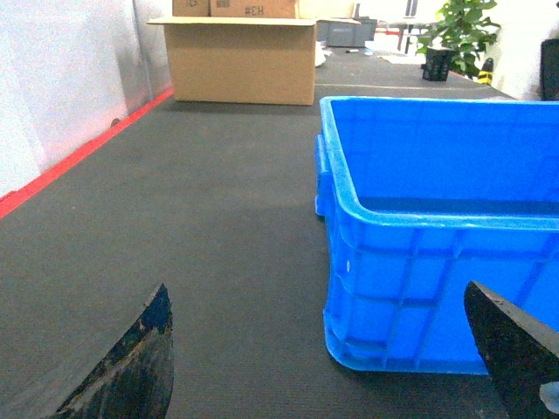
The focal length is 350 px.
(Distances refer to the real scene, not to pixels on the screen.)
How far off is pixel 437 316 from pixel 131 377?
25.7cm

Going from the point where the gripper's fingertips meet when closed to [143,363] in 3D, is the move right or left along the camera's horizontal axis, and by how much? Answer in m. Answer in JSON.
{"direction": "left", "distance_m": 0.042}

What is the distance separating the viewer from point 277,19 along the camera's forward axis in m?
1.000

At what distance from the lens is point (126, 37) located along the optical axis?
1.021m

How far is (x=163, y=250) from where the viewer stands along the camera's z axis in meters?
0.478

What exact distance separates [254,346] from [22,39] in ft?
2.410

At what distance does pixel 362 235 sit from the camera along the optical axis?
0.243 metres

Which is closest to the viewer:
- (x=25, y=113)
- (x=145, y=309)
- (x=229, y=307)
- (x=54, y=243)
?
(x=145, y=309)

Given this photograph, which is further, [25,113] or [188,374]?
[25,113]

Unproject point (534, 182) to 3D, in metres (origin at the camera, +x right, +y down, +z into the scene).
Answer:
(0.388, -0.057, 0.554)

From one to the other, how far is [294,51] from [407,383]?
3.224ft

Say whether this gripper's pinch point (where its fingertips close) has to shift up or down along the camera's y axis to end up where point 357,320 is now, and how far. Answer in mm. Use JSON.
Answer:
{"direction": "down", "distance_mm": 64}

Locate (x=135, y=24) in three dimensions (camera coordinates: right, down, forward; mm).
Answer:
(-463, -589, 1067)

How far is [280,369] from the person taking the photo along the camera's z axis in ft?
1.077

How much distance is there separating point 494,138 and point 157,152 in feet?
2.174

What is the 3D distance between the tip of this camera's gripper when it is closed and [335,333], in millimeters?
240

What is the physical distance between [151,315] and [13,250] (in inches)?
20.46

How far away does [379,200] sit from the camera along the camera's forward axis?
0.582m

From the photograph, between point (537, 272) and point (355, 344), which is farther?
point (355, 344)

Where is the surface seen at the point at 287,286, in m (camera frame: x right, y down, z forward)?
(0.000, 0.082, 0.420)

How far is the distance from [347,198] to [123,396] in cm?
20.4

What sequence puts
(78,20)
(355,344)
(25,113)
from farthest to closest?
(78,20), (25,113), (355,344)

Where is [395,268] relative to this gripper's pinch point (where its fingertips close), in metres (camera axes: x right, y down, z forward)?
(0.069, 0.014, 0.157)

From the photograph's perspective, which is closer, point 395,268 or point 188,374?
point 395,268

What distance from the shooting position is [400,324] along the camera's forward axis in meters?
0.291

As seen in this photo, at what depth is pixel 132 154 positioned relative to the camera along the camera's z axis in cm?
78.8

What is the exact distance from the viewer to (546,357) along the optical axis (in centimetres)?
7.3
